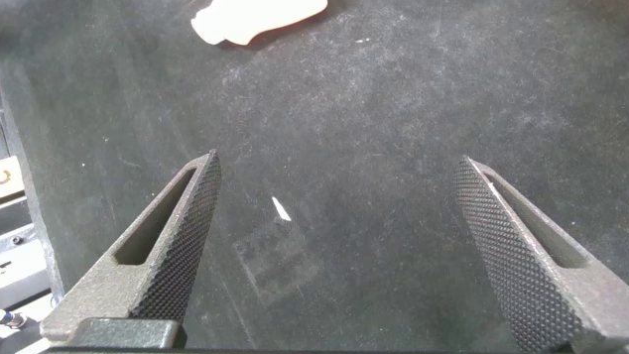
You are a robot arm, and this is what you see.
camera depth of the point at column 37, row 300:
31 cm
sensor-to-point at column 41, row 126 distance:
32 cm
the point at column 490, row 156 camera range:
21 cm
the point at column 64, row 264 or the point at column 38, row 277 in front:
the point at column 64, row 264
